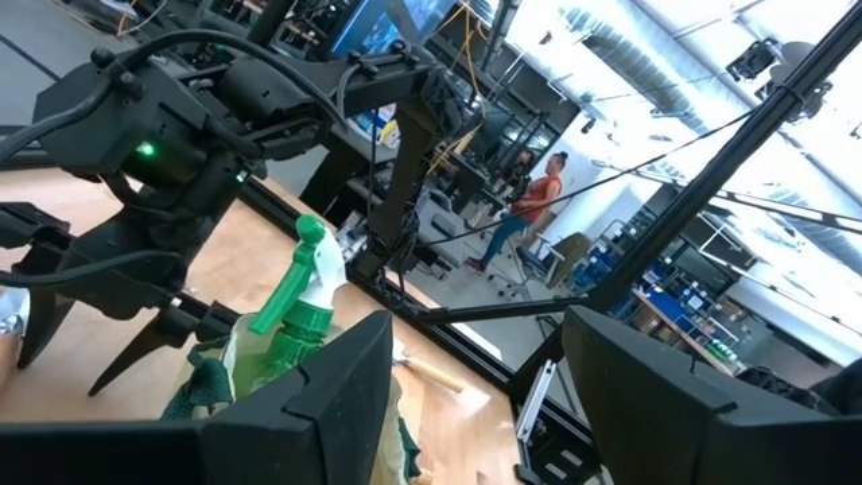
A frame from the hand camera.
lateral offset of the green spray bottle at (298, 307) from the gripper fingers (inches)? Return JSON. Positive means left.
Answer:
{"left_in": 3.9}
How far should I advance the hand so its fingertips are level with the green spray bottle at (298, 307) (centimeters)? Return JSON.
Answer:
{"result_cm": 15.3}
